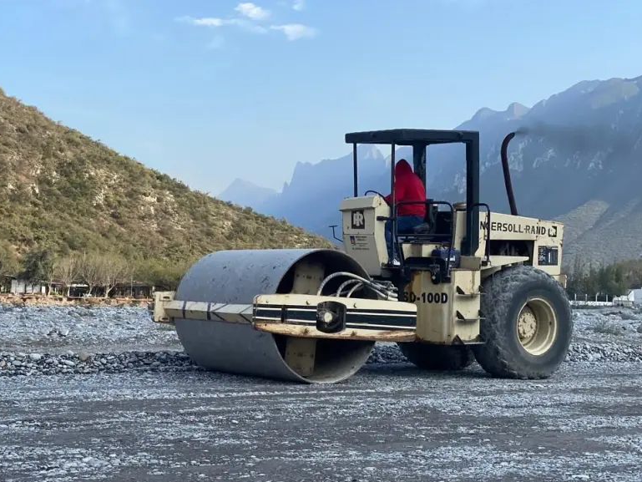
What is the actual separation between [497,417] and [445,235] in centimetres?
354

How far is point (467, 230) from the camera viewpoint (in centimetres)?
1083

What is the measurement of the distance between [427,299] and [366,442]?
165 inches

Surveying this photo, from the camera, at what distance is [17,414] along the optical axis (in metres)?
7.16

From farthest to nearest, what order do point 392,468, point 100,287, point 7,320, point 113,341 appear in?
point 100,287 > point 7,320 > point 113,341 > point 392,468

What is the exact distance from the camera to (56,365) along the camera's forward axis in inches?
425

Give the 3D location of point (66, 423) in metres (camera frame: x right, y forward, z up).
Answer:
(-1.95, 6.83, -1.39)

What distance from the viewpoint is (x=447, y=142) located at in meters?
10.9

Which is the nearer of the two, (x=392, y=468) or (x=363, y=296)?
(x=392, y=468)

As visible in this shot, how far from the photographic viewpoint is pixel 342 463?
5717 millimetres

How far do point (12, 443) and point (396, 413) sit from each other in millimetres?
3220

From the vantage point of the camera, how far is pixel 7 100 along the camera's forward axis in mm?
77580

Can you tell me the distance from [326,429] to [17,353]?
239 inches

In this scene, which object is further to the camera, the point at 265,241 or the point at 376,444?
the point at 265,241

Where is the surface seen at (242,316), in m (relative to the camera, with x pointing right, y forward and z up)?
(-0.80, 9.19, -0.77)

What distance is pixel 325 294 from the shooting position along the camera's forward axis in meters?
10.2

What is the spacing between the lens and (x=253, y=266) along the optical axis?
381 inches

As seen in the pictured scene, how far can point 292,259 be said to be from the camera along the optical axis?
9433mm

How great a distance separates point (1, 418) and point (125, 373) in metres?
3.50

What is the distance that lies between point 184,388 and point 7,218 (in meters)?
53.7

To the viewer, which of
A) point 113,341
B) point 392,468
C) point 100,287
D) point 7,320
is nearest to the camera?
point 392,468

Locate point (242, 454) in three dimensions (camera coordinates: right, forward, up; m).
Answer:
(-0.52, 5.93, -1.40)

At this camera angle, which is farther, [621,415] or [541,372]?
[541,372]
